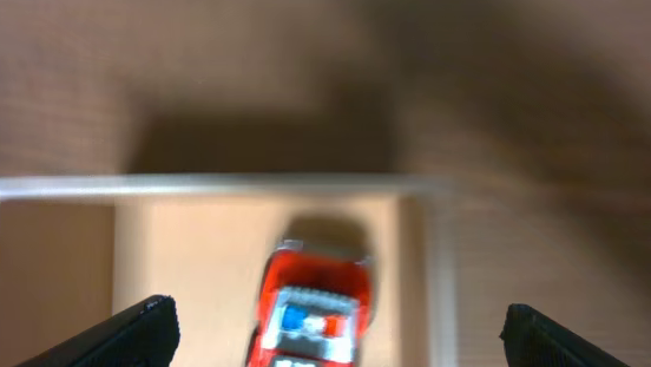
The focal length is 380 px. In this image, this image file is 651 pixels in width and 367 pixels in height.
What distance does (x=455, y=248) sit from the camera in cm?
25.3

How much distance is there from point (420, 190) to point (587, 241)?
12.0cm

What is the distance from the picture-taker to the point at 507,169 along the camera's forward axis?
0.847 feet

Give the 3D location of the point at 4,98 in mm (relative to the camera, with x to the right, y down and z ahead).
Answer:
(-218, -58, 266)

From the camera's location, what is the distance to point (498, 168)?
258 millimetres

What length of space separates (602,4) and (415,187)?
19.2 centimetres

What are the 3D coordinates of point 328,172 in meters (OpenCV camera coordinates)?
(0.002, -0.007, 0.258)

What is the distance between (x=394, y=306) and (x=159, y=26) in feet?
0.816

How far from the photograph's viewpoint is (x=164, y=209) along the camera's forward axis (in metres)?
0.256

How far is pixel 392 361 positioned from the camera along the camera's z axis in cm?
24.4

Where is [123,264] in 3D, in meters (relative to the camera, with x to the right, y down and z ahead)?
(-0.132, 0.053, 0.253)

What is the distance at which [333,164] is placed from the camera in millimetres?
259

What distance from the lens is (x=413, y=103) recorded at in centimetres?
26.3

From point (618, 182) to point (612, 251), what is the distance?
0.158 ft

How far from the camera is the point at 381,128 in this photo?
0.262 meters

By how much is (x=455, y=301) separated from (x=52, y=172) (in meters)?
0.283

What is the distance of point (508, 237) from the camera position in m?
0.253

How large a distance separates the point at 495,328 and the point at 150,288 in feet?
0.750
